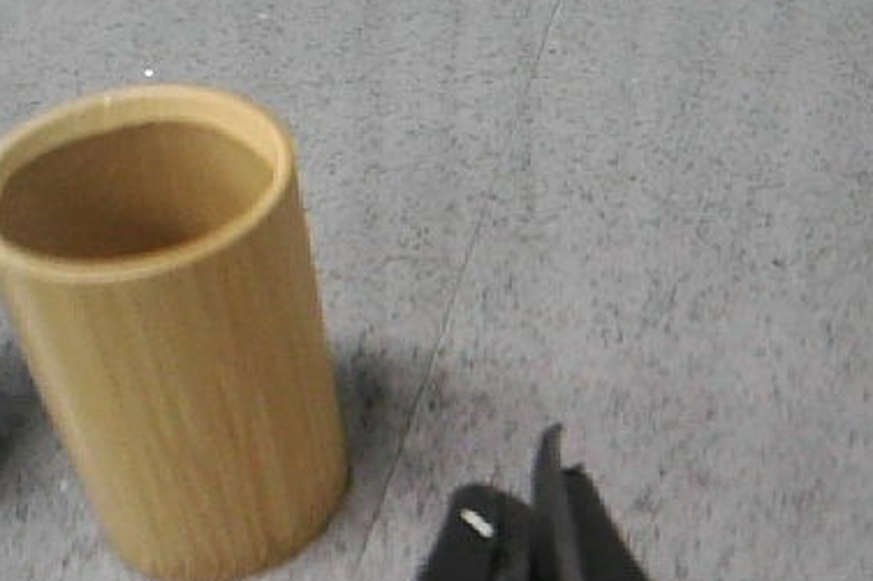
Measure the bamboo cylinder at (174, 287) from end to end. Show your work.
Real span ≈ 14.7 cm
Edge pixels: (92, 95), (289, 555)
Span in the image = sqrt((289 - 92)^2 + (555 - 95)^2) = 500 px
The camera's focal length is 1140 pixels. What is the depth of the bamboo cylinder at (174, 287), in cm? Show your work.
Distance = focal length * real span / span in the image = 1140 * 14.7 / 500 = 33.5 cm
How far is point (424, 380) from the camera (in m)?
0.411
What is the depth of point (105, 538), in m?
0.354
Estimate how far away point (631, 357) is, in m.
0.417
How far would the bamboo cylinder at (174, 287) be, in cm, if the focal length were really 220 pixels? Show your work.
Distance = focal length * real span / span in the image = 220 * 14.7 / 500 = 6.5 cm
